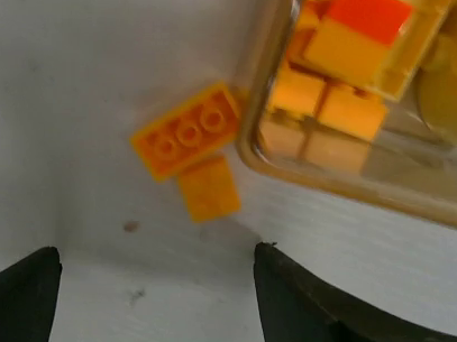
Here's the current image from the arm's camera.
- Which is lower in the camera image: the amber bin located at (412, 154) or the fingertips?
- the fingertips
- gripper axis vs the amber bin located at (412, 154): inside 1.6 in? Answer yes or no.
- no
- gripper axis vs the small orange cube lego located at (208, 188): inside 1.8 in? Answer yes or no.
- yes
